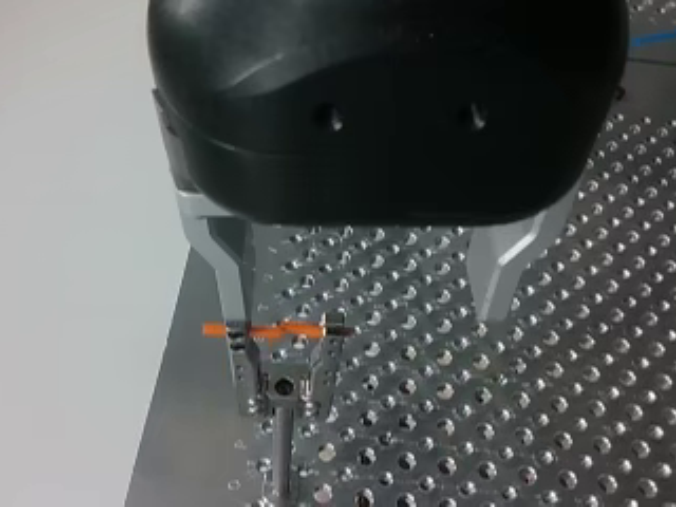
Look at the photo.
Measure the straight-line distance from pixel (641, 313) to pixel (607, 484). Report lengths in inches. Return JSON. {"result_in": 4.2}
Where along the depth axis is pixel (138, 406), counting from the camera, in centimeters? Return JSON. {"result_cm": 32.6}
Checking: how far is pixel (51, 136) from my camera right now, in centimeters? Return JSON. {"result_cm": 43.8}
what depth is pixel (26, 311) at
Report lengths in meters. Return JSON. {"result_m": 0.353}
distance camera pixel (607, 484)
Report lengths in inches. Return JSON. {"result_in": 12.7}
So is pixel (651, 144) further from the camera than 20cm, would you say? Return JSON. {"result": true}
